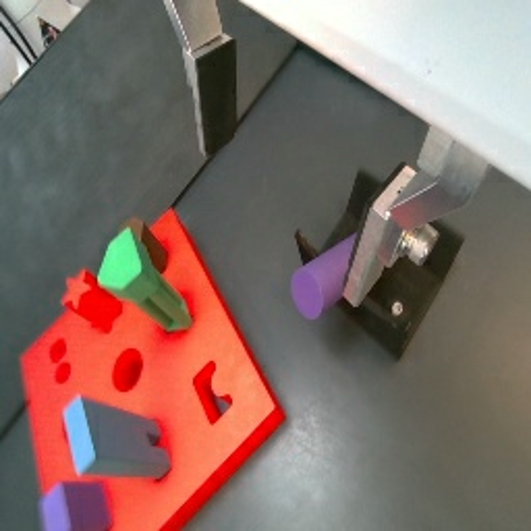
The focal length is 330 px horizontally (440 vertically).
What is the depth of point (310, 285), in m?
0.252
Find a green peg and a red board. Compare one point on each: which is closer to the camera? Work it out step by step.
Green peg: at (127, 272), depth ≈ 25.8 cm
Red board: at (54, 378), depth ≈ 36.9 cm
Comparison: 25.8 < 36.9
Answer: green peg
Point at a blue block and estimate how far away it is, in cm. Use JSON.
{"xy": [104, 440], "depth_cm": 23.0}
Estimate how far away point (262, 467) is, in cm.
32.4
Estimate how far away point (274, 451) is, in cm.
32.6
